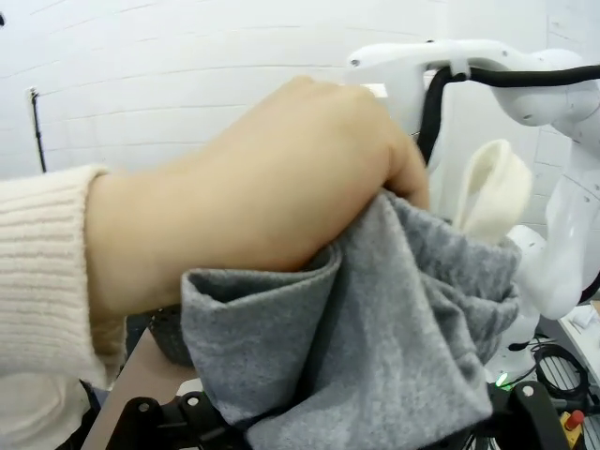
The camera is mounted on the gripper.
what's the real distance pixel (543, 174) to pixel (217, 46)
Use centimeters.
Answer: Close to 182.4 centimeters.
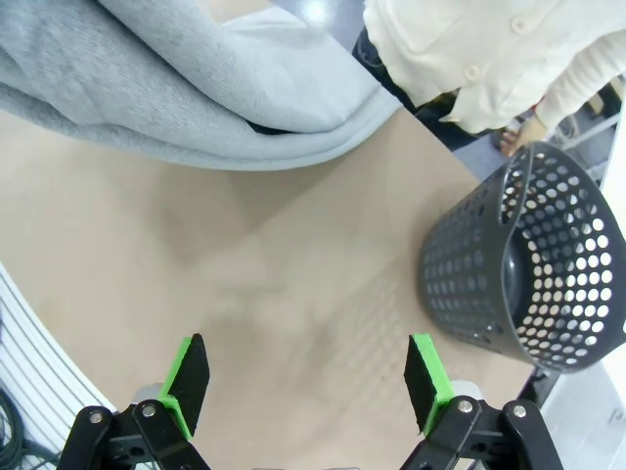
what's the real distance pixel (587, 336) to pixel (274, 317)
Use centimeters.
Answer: Close to 41.7 centimeters.
